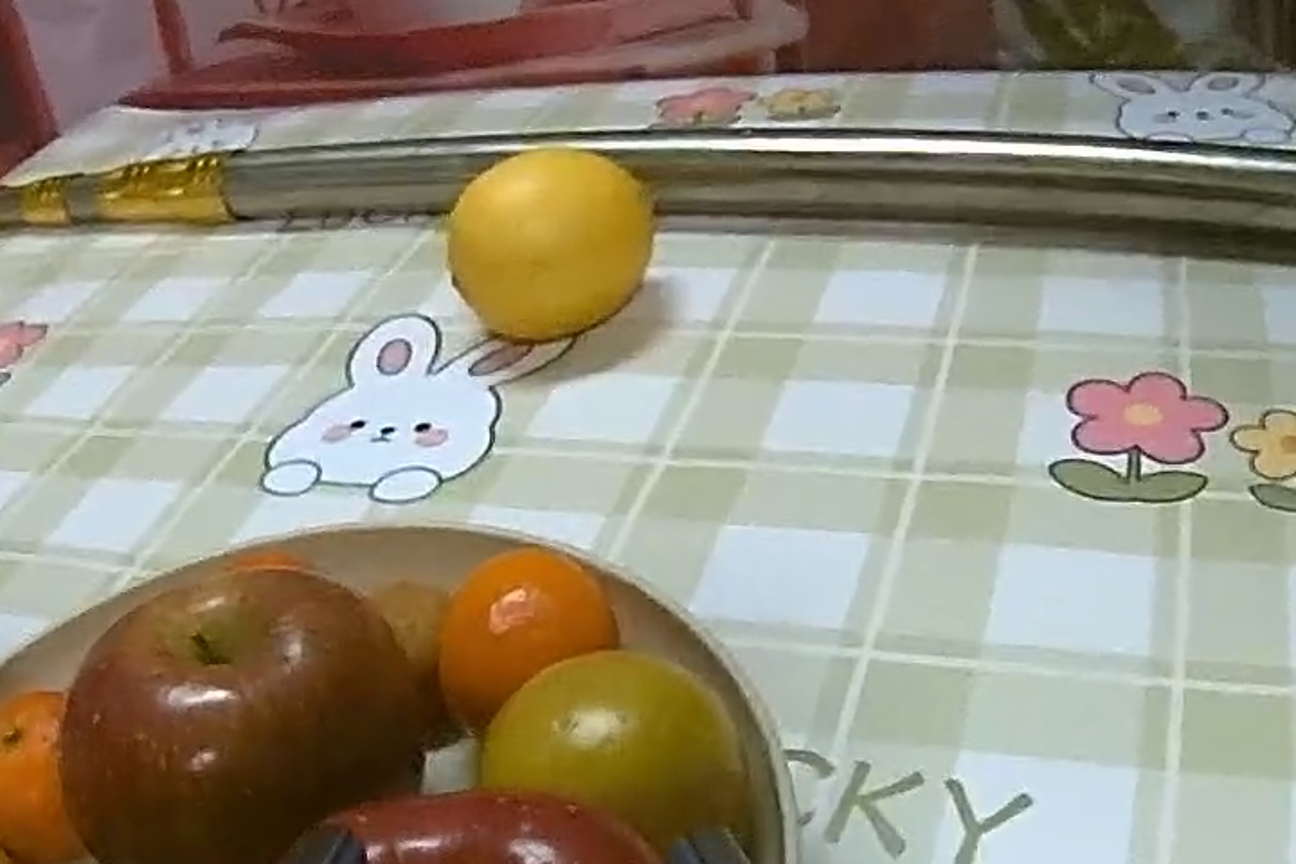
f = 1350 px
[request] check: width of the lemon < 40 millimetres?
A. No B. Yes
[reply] A
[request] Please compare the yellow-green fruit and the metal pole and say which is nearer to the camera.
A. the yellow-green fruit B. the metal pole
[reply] A
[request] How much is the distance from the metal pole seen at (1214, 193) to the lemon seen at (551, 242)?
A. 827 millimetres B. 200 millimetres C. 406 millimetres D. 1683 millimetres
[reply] B
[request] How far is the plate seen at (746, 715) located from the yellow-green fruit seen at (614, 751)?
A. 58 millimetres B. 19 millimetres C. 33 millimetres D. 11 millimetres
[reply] C
